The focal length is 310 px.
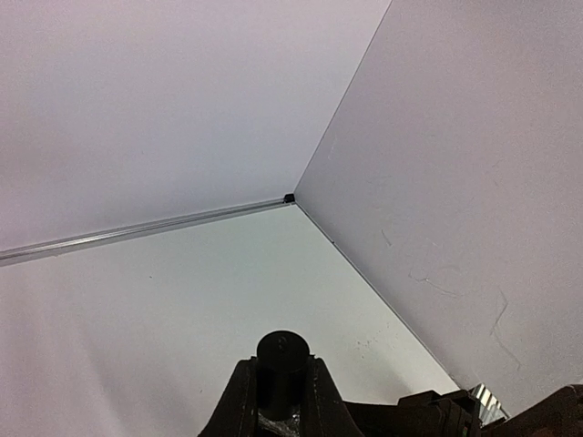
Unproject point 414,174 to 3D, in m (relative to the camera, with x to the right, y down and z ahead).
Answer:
(0.291, -0.086, 0.650)

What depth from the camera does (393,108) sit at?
0.659 metres

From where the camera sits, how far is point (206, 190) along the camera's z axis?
2.273 ft

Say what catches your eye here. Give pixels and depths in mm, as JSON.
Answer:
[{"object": "small black block", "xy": [287, 197], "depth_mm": 926}]

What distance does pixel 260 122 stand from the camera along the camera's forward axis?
0.653 metres

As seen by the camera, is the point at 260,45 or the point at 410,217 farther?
the point at 410,217

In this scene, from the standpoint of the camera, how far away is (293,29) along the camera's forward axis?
52.1 cm

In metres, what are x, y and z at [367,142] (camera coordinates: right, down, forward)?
(0.204, -0.172, 0.727)

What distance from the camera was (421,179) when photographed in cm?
64.0

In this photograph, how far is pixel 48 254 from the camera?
1.519 feet

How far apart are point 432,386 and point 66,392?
690 mm

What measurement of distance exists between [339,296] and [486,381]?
1.422 feet

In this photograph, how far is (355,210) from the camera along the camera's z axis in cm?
78.3

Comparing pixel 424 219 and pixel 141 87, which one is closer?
pixel 141 87

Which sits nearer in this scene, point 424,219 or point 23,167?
point 23,167

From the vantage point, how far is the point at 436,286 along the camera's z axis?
0.642 metres

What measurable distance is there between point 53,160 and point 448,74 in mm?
761

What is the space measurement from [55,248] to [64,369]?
24.2 centimetres
